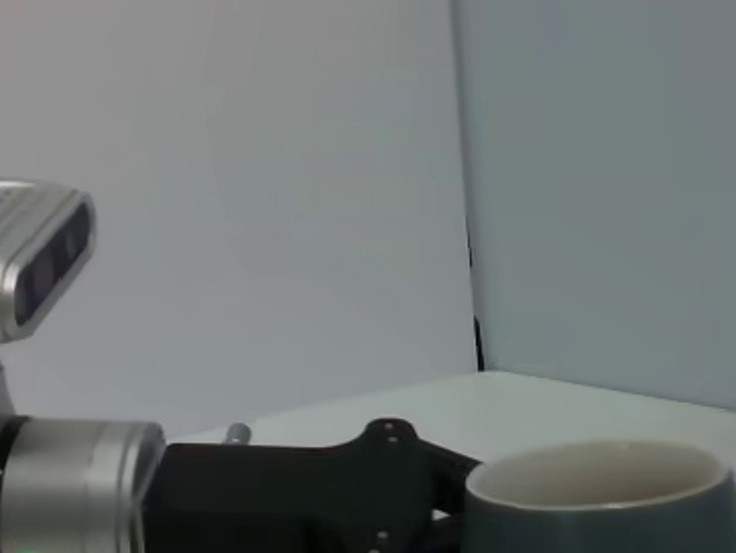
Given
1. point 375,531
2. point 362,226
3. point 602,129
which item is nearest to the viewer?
point 375,531

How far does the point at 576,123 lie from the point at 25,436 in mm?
588

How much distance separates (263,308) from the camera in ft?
3.23

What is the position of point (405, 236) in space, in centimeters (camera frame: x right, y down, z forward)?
(3.2, -3.4, 104.2)

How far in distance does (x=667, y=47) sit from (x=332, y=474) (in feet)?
1.64

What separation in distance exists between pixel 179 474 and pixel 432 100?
66.6 cm

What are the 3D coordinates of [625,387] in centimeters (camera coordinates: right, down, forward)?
(19.3, 8.3, 91.5)

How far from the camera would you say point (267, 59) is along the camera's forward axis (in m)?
0.97

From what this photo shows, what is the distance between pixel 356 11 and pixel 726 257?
0.37m

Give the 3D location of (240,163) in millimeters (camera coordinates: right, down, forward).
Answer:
(-98, -87, 965)

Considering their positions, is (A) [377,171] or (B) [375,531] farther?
(A) [377,171]

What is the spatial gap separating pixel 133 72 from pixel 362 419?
0.31 m

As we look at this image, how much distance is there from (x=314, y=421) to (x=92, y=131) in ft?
0.89

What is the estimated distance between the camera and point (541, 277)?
38.87 inches

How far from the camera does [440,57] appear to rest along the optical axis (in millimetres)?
1041

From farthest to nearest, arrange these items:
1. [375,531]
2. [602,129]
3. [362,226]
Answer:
1. [362,226]
2. [602,129]
3. [375,531]

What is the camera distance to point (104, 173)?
0.92 meters

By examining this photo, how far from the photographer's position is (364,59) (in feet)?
3.31

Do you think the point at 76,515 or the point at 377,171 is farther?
the point at 377,171

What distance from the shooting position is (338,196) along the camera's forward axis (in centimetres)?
100.7

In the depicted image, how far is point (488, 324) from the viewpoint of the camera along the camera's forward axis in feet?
3.49

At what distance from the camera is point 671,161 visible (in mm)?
833

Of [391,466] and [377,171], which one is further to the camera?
[377,171]
